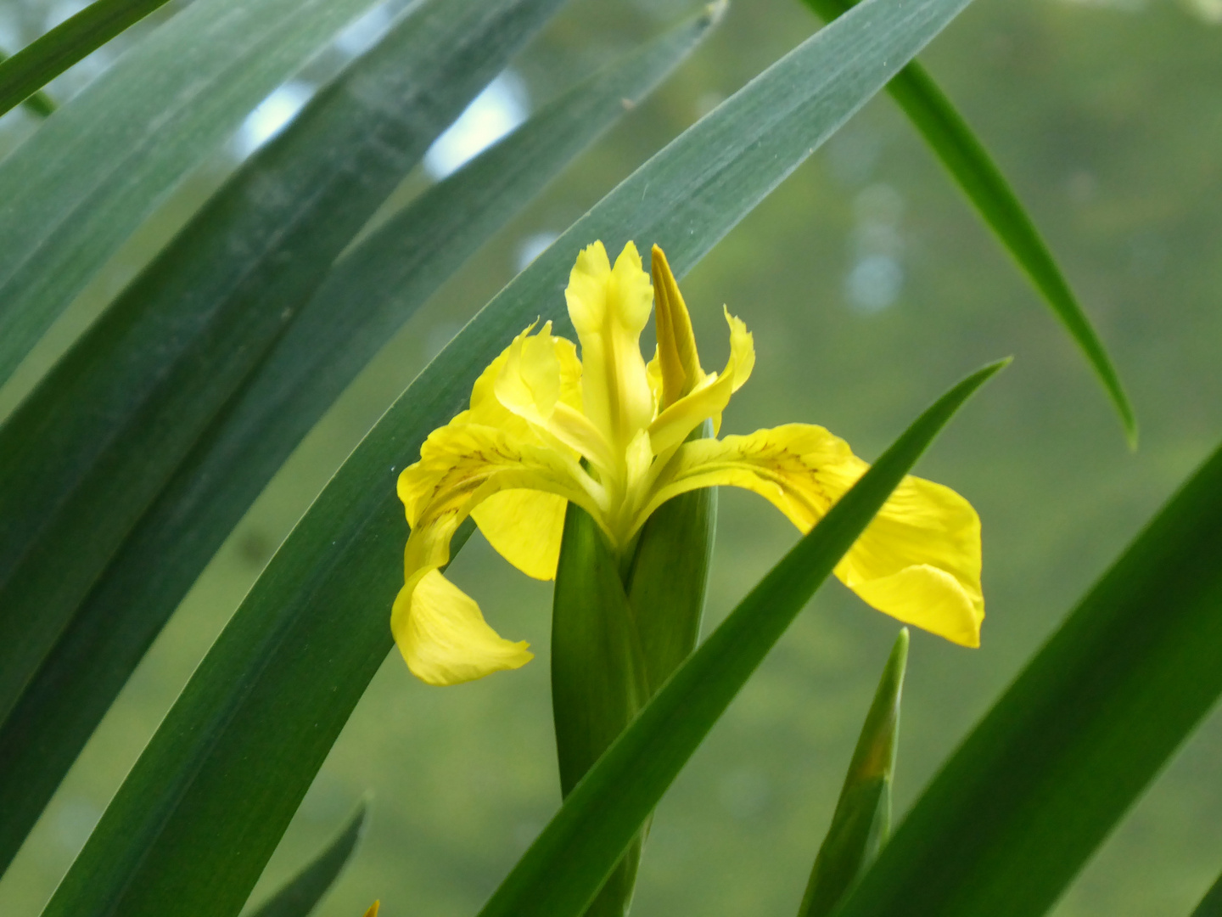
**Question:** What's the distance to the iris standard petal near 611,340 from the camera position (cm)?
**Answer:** 17 cm

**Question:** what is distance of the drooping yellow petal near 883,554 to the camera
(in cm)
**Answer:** 17 cm

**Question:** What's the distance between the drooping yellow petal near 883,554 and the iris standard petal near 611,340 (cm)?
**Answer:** 5 cm

